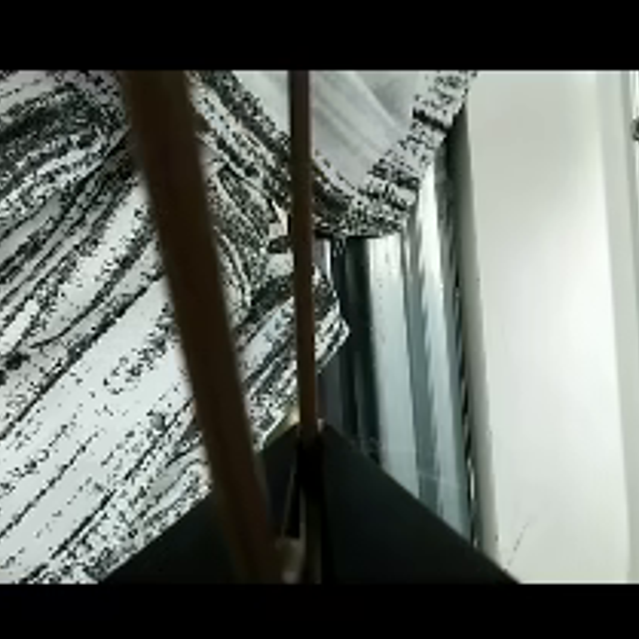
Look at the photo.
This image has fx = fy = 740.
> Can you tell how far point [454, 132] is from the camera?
about 297 millimetres
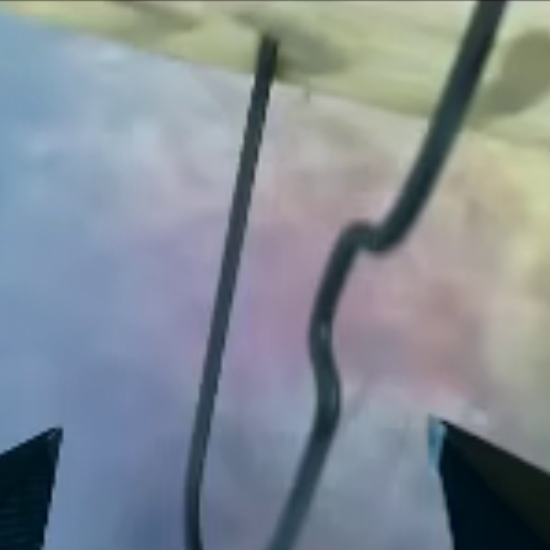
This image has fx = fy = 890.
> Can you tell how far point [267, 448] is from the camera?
about 242 millimetres
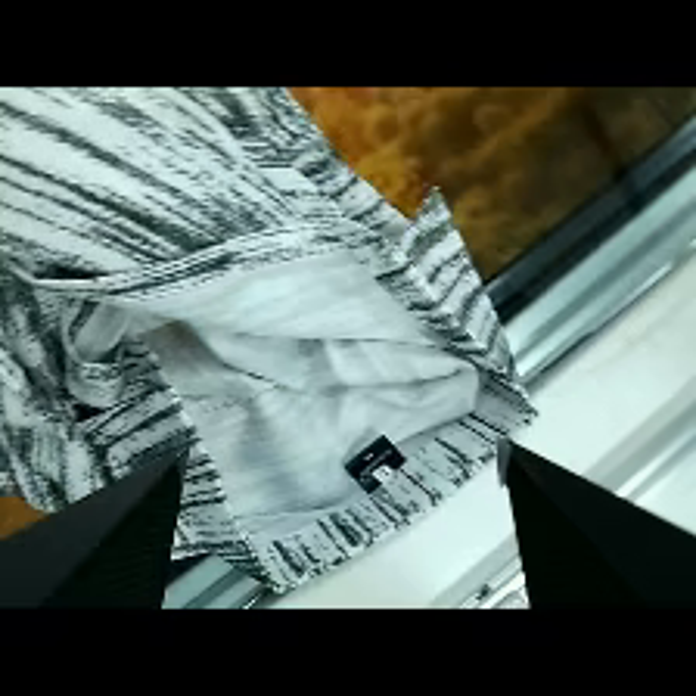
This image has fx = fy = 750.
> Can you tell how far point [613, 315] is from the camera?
about 461 millimetres
